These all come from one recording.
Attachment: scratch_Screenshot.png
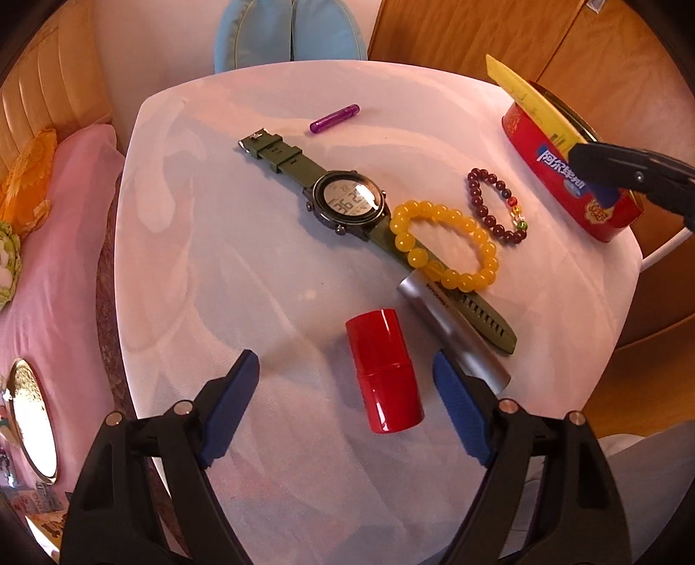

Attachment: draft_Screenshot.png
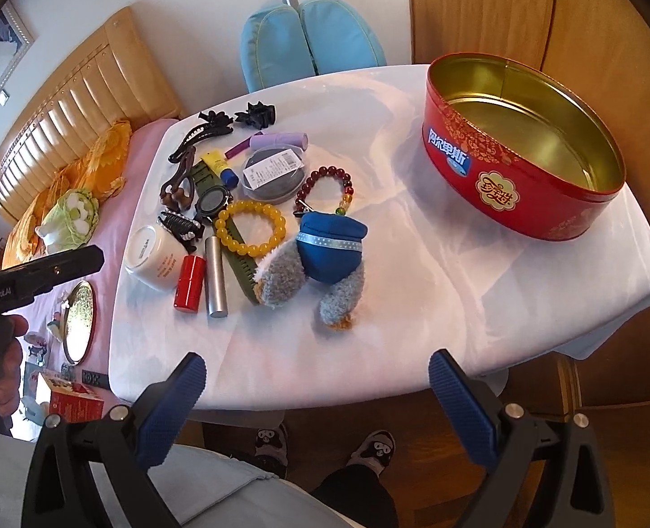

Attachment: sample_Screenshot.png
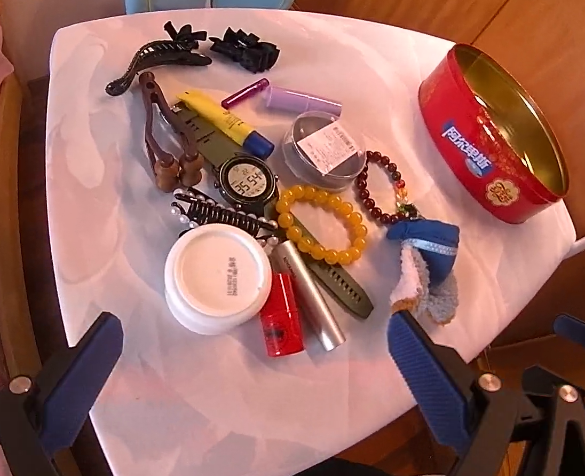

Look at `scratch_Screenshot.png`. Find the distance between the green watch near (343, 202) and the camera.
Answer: That's 15.4 centimetres.
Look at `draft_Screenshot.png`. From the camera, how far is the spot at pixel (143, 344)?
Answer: 24.5 centimetres from the camera.
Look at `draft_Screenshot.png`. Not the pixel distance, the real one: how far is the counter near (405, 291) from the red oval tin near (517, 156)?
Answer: 14.9 centimetres or so.
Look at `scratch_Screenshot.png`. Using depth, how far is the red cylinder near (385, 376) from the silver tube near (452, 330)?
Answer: 4.7 centimetres
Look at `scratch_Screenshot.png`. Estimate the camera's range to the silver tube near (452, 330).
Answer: Roughly 12.8 centimetres from the viewpoint.
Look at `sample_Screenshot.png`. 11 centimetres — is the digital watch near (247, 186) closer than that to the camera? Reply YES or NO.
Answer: NO
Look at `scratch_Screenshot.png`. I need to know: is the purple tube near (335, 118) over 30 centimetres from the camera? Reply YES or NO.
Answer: NO
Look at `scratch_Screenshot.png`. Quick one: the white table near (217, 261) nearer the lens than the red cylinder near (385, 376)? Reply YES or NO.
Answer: NO
